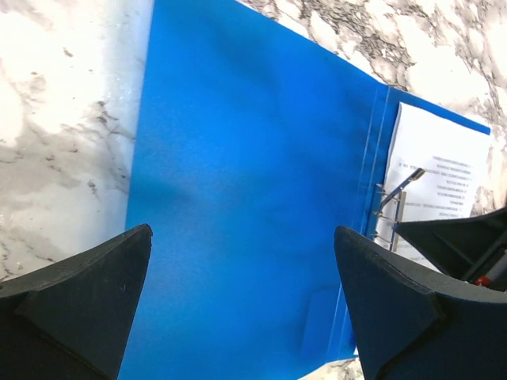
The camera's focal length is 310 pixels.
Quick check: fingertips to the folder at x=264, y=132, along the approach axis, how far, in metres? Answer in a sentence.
The axial distance from the jaws to the folder at x=264, y=132 is 0.128 metres.
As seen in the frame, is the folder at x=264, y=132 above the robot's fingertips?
Yes.
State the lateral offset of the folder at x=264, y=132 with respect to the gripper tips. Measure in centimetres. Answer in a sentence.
Relative to the jaws, the side-to-side position of the folder at x=264, y=132 is 1.4 centimetres to the right.
